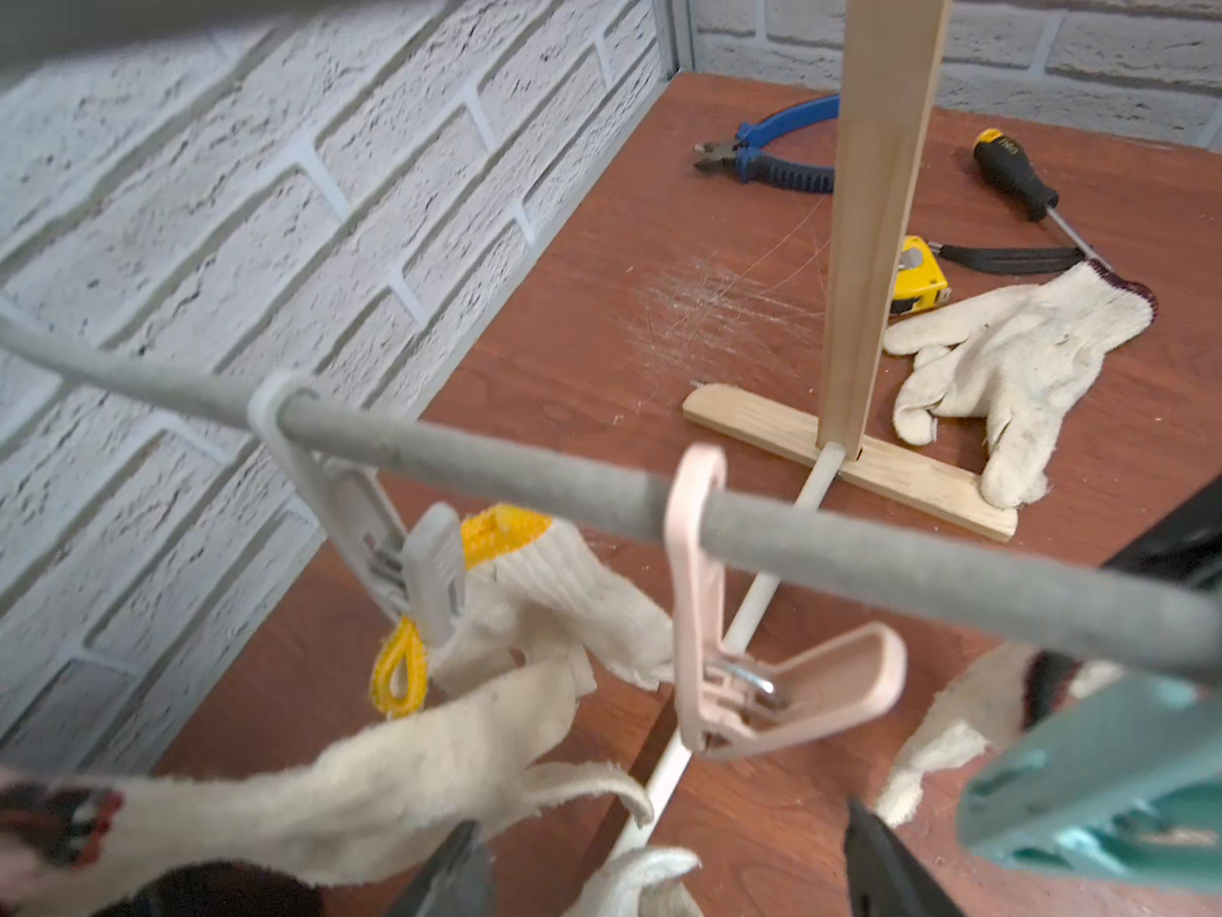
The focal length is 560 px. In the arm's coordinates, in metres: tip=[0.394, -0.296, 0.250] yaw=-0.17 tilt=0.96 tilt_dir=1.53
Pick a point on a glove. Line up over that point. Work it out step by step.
Glove: pixel (1033, 336)
Going straight down, the gripper lands at: (752, 835)
Gap right in the image ≈ 0.205 m
Gap up in the image ≈ 0.274 m
Image right, in the arm's axes = (cos(yaw), sin(yaw)) = (cos(-0.17), sin(-0.17)) = (0.986, -0.169)
Image up, in the arm's axes = (-sin(yaw), cos(yaw)) = (0.169, 0.986)
Move = gap right × image right + gap up × image up = 0.205 × (0.986, -0.169) + 0.274 × (0.169, 0.986) = (0.248, 0.236) m
Target = tip + move = (0.394, -0.296) + (0.248, 0.236) = (0.642, -0.060) m
Length of the move = √(0.248² + 0.236²) = 0.342 m
Lined up already (within 0.02 m)? 0.342 ≥ 0.02, so no
